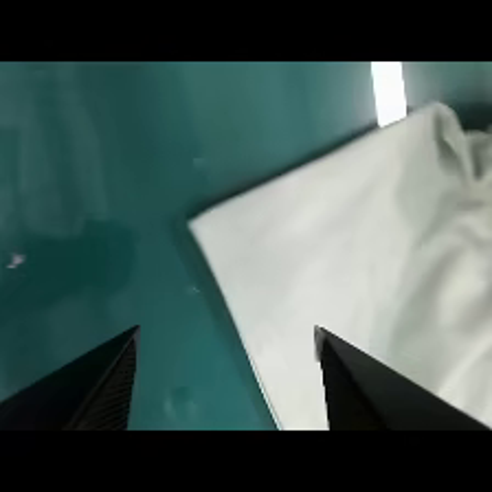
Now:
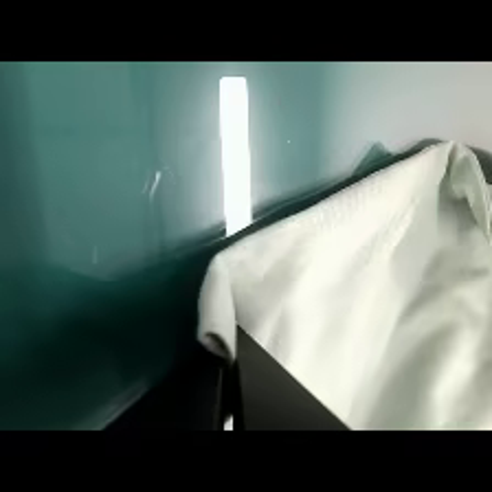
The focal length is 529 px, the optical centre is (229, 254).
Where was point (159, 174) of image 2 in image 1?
[194, 159]
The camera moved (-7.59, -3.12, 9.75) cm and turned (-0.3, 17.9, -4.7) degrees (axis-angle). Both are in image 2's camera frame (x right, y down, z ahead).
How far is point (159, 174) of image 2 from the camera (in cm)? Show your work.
In image 1: (194, 159)
Lens distortion: small
Corrected for the turn = (194, 159) rotated by (0.3, -17.9, 4.7) degrees = (28, 139)
Parallax in x = 28 − 159 = -131 px
Pixels from centre = 28 − 229 = -201 px
Depth = (focal length × move right − pixels from centre × move ahead) ÷ parallax = (529 × (-7.59) − (-201) × 9.75) ÷ (-131) = (-4015.11 − (-1959.75)) ÷ (-131) = -2055.36 ÷ (-131) = 15.7 cm
